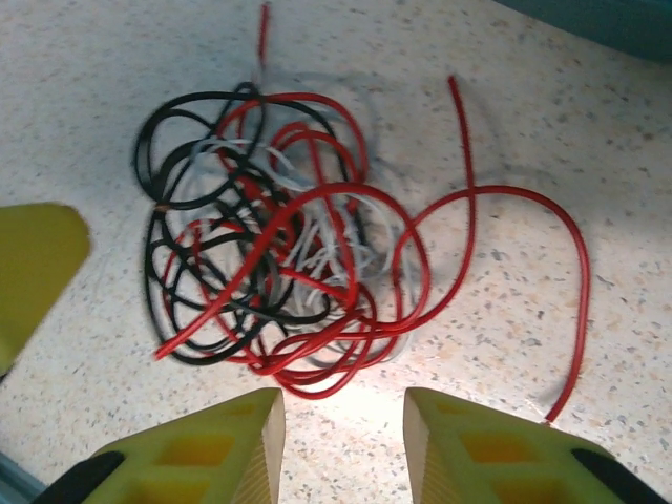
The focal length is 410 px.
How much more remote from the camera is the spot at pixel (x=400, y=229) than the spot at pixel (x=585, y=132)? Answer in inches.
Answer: 1.2 inches
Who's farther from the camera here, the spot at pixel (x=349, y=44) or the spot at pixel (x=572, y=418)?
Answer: the spot at pixel (x=349, y=44)
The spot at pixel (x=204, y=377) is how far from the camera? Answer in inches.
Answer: 9.4 inches
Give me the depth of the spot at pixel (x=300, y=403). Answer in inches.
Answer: 8.4 inches
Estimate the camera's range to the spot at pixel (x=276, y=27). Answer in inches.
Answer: 8.0 inches
